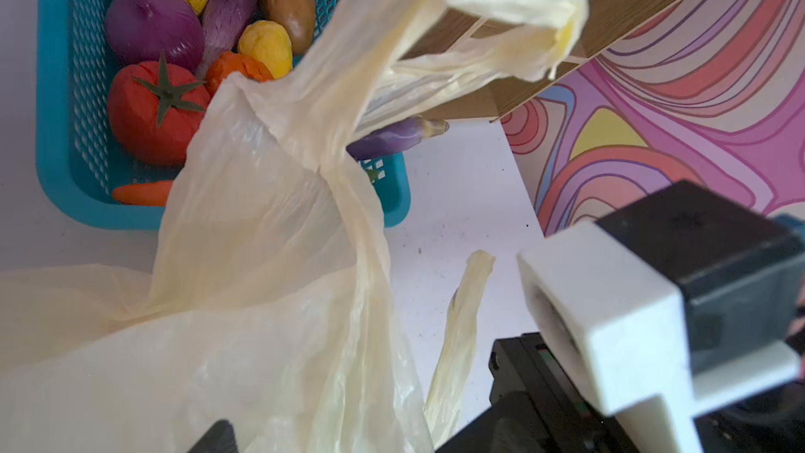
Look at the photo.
To push the teal basket @ <84, 165> out of the shot without it ever being centred, should the camera turn right or left?
right
If the gripper's lateral error is its position minus the tomato @ <157, 95>'s, with leftward positive in the camera view, is that error negative or positive?
negative
Compared with the left side of the image, does the right side show more or less of the tomato @ <157, 95>?
less
